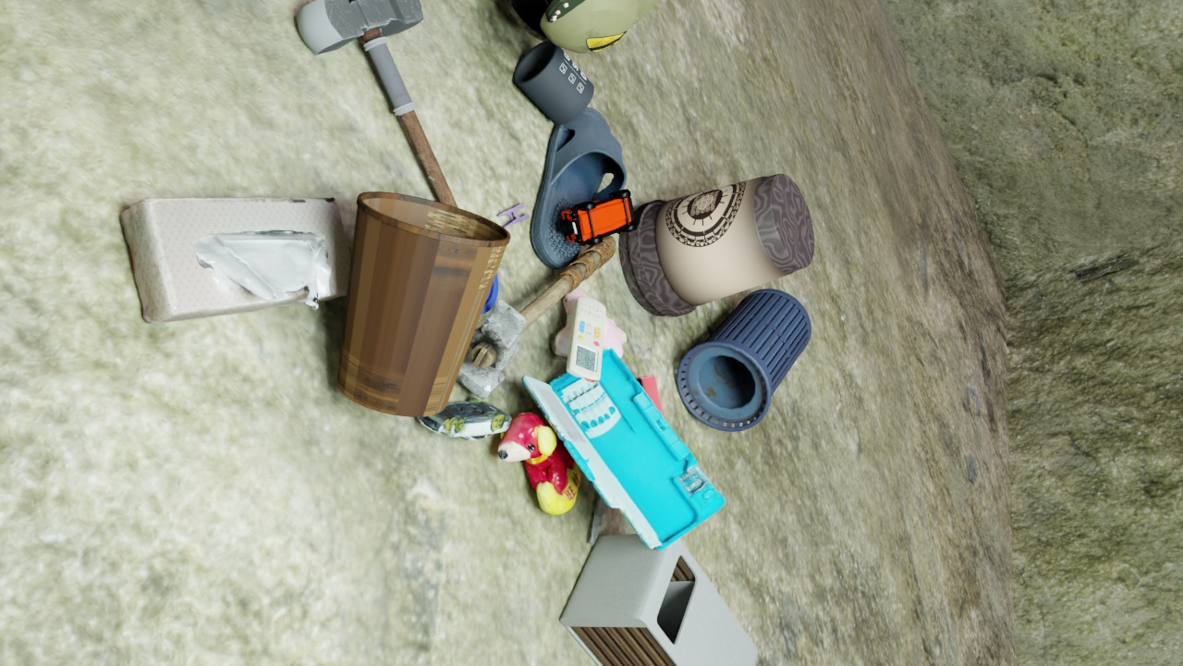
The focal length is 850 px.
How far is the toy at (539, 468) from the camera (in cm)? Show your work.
Edge pixels: (510, 421), (575, 502)
Physical size ≈ 11.5 cm
Apparent size = √((575 − 510)² + (502 − 421)²) = 104 px
Distance from the camera = focal length × physical size ÷ apparent size = 850 × 11.5 ÷ 104 = 94.0 cm
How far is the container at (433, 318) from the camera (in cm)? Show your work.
Edge pixels: (433, 201), (391, 414)
Physical size ≈ 19.2 cm
Apparent size = √((433 − 391)² + (414 − 201)²) = 217 px
Distance from the camera = focal length × physical size ÷ apparent size = 850 × 19.2 ÷ 217 = 75.2 cm
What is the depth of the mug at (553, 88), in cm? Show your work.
Edge pixels: (523, 52), (583, 112)
Physical size ≈ 10.7 cm
Apparent size = √((583 − 523)² + (112 − 52)²) = 85 px
Distance from the camera = focal length × physical size ÷ apparent size = 850 × 10.7 ÷ 85 = 107.0 cm
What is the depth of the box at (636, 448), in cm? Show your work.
Edge pixels: (565, 373), (682, 537)
Physical size ≈ 22.3 cm
Apparent size = √((682 − 565)² + (537 − 373)²) = 201 px
Distance from the camera = focal length × physical size ÷ apparent size = 850 × 22.3 ÷ 201 = 94.3 cm
